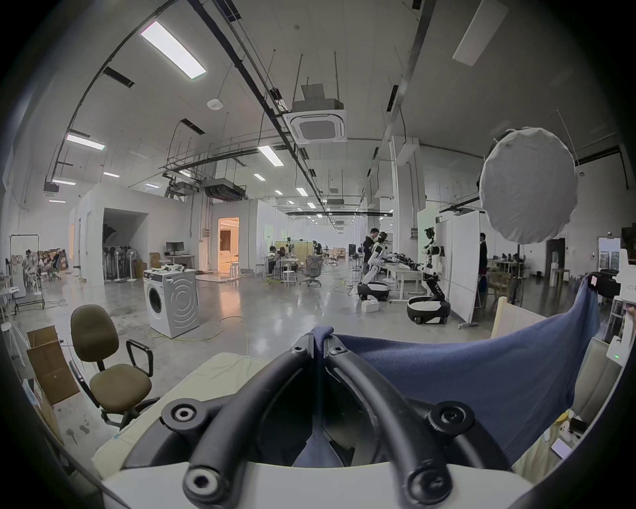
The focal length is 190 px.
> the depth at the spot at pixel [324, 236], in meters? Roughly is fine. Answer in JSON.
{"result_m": 7.4}
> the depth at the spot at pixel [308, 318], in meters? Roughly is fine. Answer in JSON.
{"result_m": 3.1}
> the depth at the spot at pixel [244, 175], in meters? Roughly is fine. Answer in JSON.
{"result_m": 7.2}
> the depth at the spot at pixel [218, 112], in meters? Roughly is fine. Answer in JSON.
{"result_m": 4.0}
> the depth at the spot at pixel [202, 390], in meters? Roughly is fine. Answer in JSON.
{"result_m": 0.7}
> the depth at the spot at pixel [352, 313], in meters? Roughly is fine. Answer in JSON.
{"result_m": 3.3}
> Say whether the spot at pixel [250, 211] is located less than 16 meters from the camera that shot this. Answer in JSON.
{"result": true}
